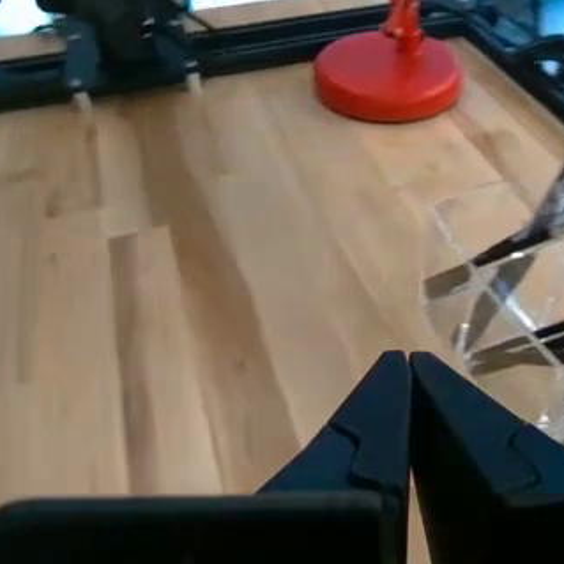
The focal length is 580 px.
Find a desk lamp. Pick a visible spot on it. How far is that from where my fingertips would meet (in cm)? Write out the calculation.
Where the fingertips would meet: at (414, 373), depth ≈ 10.9 cm
Desk lamp: at (388, 69), depth ≈ 54.5 cm
Ahead = object depth - fingertip depth = 54.5 - 10.9 = 43.6 cm
Right of the fingertips ≈ 1.7 cm
Down from the fingertips ≈ -21.4 cm
Total distance = √(ahead² + right² + down²) = √(43.6² + 1.7² + (-21.4)²) = 48.6 cm
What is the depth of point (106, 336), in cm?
35.5
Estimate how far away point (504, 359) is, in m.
0.311
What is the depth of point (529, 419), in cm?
31.2
